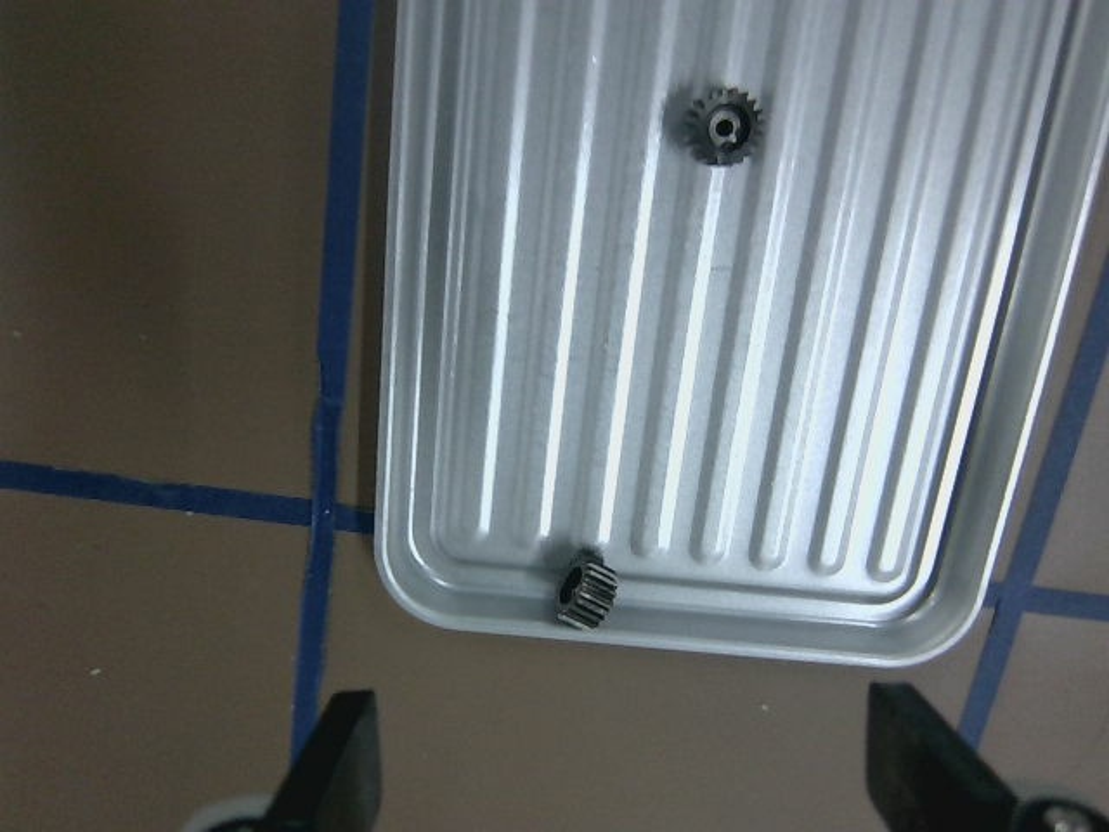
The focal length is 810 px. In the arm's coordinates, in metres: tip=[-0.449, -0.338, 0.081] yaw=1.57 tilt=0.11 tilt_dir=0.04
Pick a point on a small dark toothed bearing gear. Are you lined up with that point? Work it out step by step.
Small dark toothed bearing gear: at (721, 120)
Where the gripper would land: (592, 520)
Error right in the picture: about 0.037 m
Error up in the picture: about 0.122 m
Picture right, in the arm's axes = (cos(yaw), sin(yaw)) = (cos(1.57), sin(1.57)) = (0.001, 1.000)
Picture up, in the arm's axes = (-sin(yaw), cos(yaw)) = (-1.000, 0.001)
Move = error right * picture right + error up * picture up = 0.037 * (0.001, 1.000) + 0.122 * (-1.000, 0.001) = (-0.122, 0.037) m
New position = tip + move = (-0.449, -0.338) + (-0.122, 0.037) = (-0.571, -0.301) m
Distance to move = sqrt((-0.122)^2 + 0.037^2) = 0.127 m
Lined up (within 0.02 m)? 0.127 >= 0.02, so no
